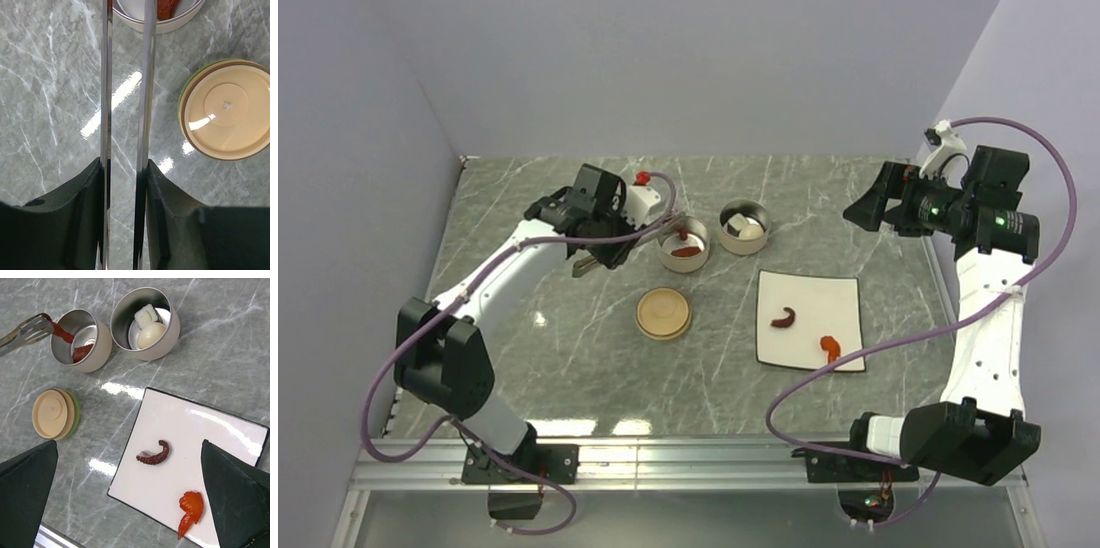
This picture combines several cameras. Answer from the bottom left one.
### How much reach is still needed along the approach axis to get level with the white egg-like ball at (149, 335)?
311 mm

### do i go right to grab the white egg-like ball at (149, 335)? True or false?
true

